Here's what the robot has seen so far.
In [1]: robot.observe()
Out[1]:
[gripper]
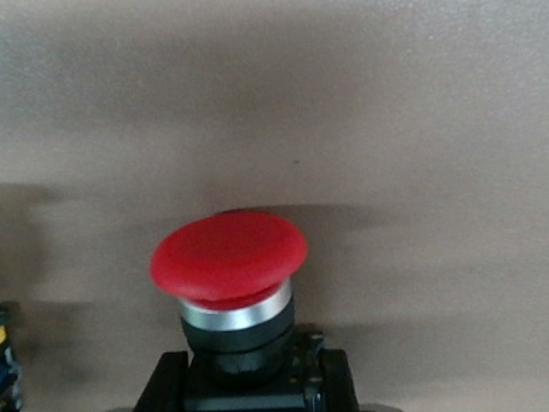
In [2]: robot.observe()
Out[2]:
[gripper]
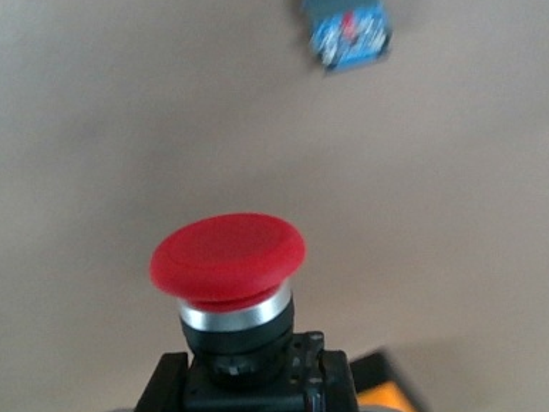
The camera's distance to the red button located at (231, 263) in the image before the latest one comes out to 5.4 inches.
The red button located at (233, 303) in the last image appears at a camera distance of 5.3 inches.
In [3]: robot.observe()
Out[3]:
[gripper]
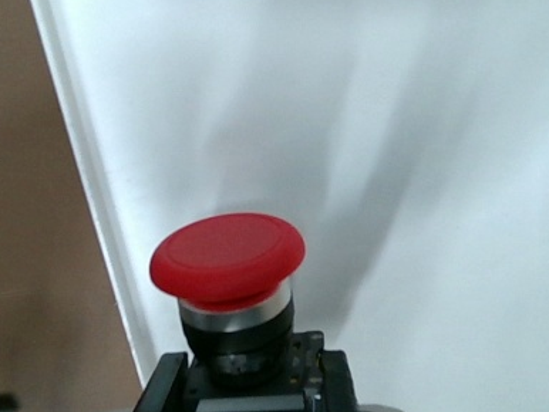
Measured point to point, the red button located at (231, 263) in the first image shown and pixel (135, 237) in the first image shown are 1.6 inches apart.
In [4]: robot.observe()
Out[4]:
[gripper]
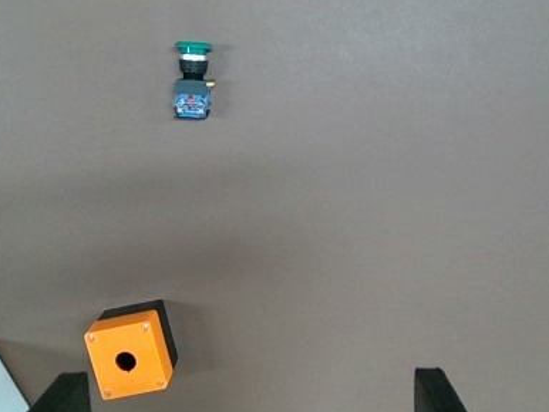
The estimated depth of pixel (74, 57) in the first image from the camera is 5.8 inches.
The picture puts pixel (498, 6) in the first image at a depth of 5.4 inches.
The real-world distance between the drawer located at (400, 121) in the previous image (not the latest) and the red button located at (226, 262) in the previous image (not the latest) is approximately 5.7 inches.
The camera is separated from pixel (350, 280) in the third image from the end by 14.1 inches.
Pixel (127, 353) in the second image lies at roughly 15.7 inches from the camera.
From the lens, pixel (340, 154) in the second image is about 12.2 inches away.
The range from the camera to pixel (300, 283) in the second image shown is 14.2 inches.
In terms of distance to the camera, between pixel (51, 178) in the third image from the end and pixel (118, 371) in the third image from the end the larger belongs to pixel (118, 371) in the third image from the end.
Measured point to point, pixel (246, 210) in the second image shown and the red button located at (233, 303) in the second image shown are 7.9 inches apart.
